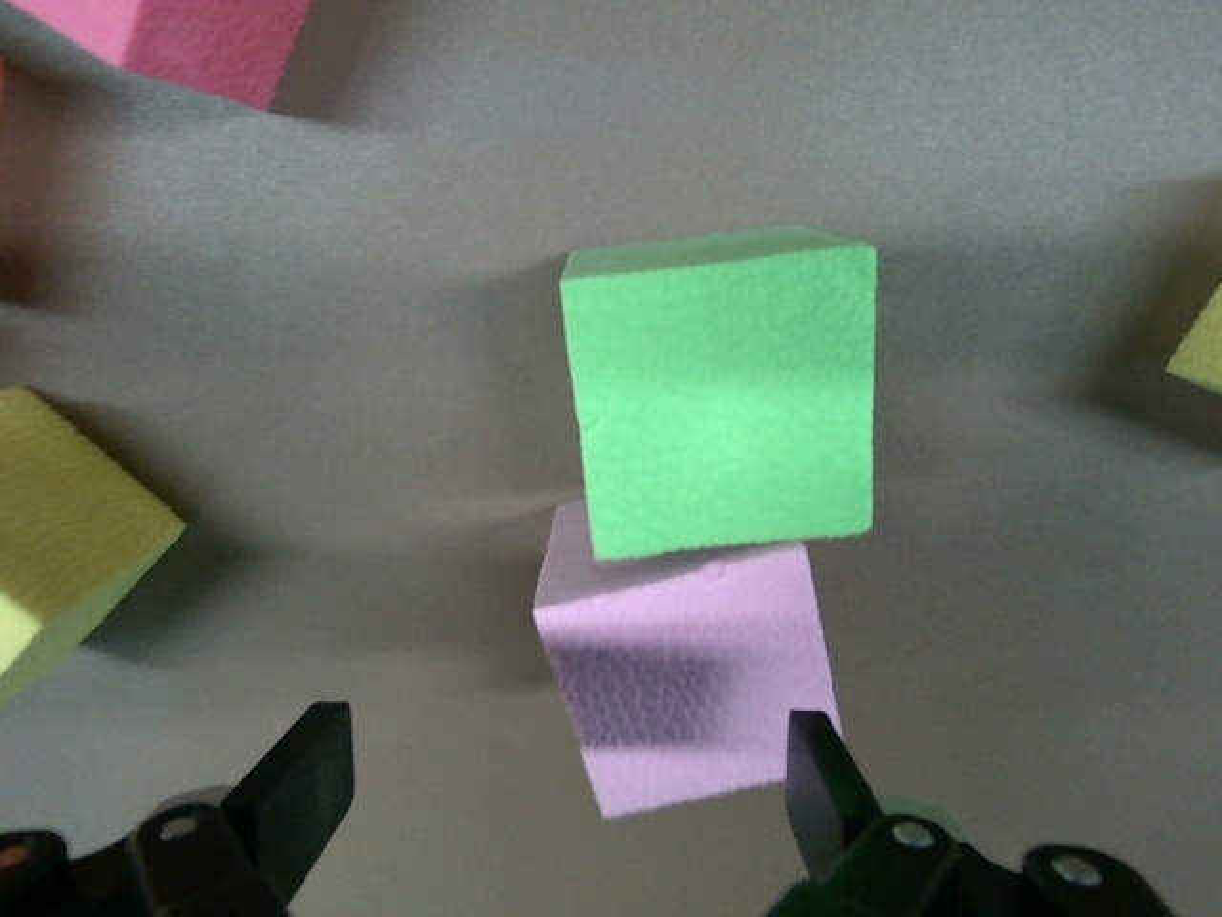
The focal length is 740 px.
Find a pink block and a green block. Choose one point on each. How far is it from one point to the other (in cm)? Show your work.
Pink block: at (684, 658), depth ≈ 16.4 cm
Green block: at (722, 348), depth ≈ 14.5 cm
Difference across the image ≈ 6.6 cm
Depth difference = 16.4 - 14.5 = 1.9 cm
Distance = √(difference across the image² + depth difference²) = √(6.6² + 1.9²) = 6.9 cm
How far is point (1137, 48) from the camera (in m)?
0.181
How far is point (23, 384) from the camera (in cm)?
20.6
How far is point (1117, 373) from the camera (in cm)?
20.7
